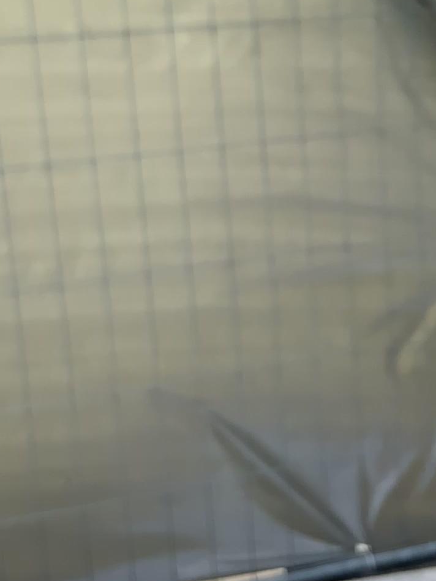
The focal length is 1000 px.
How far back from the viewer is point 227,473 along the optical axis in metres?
2.89

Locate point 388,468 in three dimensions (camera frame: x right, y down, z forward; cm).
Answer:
(49, 51, 290)

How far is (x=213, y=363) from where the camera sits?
2.94m

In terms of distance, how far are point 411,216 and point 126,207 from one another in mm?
780

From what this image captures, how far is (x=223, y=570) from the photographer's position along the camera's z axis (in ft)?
9.31

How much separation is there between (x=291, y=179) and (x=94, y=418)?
908 mm

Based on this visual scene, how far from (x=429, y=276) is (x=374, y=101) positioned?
1.67ft

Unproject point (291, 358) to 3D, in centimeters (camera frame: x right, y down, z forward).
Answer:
(21, 20, 292)

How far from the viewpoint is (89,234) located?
2770 millimetres

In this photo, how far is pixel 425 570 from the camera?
2.54m

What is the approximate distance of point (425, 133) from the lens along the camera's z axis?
260 cm

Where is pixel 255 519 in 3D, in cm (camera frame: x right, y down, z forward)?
(11, 64, 289)

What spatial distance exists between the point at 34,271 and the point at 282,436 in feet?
2.85

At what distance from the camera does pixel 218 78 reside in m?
2.59

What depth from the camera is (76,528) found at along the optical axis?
2.98 meters

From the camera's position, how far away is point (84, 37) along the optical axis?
2492 mm
